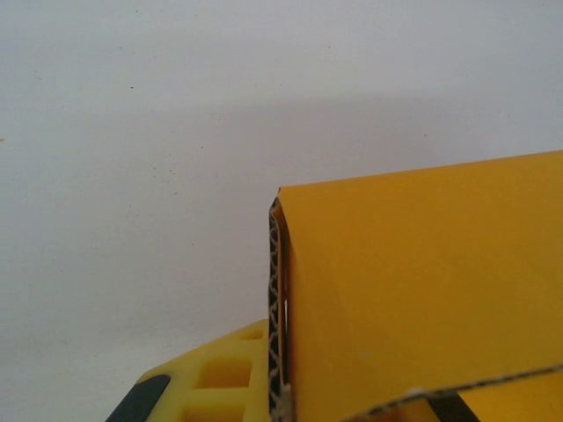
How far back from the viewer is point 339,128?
265mm

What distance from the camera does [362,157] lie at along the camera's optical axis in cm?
25.9

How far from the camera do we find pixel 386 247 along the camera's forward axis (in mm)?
67

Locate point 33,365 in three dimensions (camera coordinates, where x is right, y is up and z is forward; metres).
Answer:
(-0.119, -0.075, 0.166)

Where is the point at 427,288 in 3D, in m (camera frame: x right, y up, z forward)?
(0.027, -0.014, 0.061)

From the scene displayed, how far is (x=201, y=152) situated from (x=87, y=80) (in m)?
0.09

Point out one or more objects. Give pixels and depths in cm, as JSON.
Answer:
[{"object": "card", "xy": [423, 289], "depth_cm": 6.1}]

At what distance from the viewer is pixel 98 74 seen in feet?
0.77

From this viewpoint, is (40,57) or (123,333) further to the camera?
(40,57)

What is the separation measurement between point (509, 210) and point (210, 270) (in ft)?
0.53

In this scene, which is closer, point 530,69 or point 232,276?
point 232,276

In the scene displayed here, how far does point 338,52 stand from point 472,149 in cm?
14.2

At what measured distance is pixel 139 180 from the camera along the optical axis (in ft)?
0.70

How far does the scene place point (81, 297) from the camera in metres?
0.18

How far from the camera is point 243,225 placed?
217mm

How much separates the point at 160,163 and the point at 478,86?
0.30m

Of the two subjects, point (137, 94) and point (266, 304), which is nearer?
point (266, 304)

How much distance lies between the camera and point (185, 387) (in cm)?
6.0
